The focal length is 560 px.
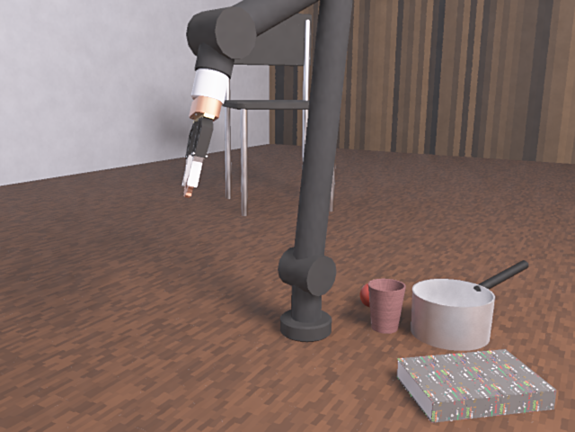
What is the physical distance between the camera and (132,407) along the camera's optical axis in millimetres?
929

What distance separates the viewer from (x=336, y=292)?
1.46 m

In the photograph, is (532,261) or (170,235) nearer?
(532,261)

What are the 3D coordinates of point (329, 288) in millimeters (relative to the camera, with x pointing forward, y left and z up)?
(1179, -88, -152)

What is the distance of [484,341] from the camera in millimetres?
1159

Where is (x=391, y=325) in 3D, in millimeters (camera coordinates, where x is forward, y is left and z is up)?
(1212, -224, -236)

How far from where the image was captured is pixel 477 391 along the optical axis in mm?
922

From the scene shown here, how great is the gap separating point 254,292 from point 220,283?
0.381 ft

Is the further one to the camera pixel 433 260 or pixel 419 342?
pixel 433 260

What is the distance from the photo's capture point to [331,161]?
3.726 feet

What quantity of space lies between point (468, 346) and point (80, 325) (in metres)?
0.83

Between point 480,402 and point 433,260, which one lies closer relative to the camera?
point 480,402

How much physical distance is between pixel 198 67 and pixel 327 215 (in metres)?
0.40

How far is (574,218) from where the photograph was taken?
2336 millimetres

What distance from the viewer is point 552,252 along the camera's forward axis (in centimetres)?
184.0

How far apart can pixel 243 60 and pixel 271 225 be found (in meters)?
0.85

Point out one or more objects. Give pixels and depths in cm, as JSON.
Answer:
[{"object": "pot", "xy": [455, 319], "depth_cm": 112.7}, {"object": "cup", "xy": [385, 304], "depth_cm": 119.4}, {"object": "book", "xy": [473, 385], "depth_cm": 93.8}]

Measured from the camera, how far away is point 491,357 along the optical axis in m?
1.04
